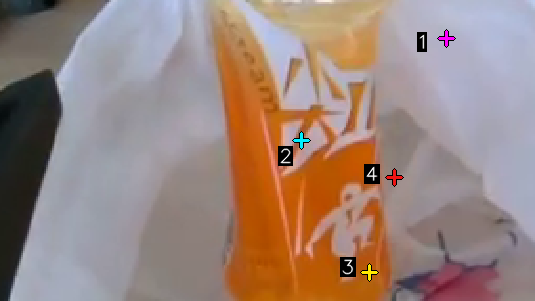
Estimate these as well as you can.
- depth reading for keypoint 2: 0.22 m
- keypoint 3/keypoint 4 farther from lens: Keypoint 4
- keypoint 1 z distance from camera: 0.27 m
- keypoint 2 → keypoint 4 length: 0.14 m
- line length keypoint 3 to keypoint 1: 0.10 m
